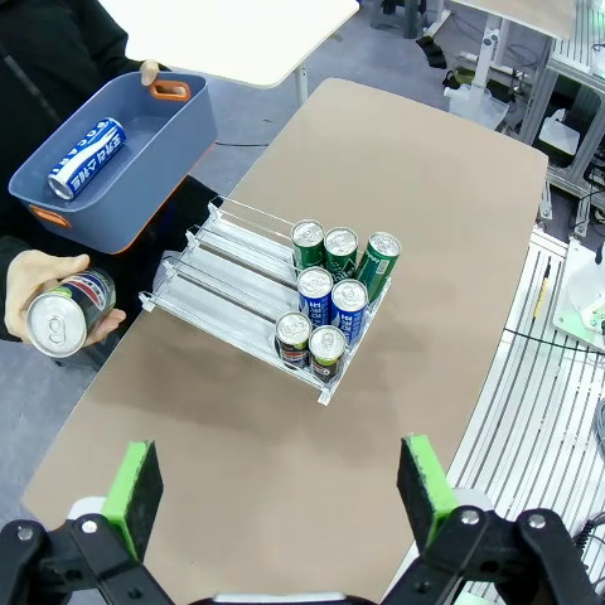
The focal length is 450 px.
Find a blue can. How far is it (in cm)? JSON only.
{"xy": [100, 144], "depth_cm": 61.1}
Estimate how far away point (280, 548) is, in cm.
61.3
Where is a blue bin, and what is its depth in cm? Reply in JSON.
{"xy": [170, 129], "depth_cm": 55.4}
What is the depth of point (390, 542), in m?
0.60
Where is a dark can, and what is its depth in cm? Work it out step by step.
Pixel: (327, 340)
Opposite edges: (310, 353), (343, 353)
Size in the image = 343 - 310 = 33 px
Physical size ≈ 4.5 cm
Depth = focal length × physical size / size in the image = 450 × 4.5 / 33 = 61.4 cm
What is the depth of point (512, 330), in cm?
86.5
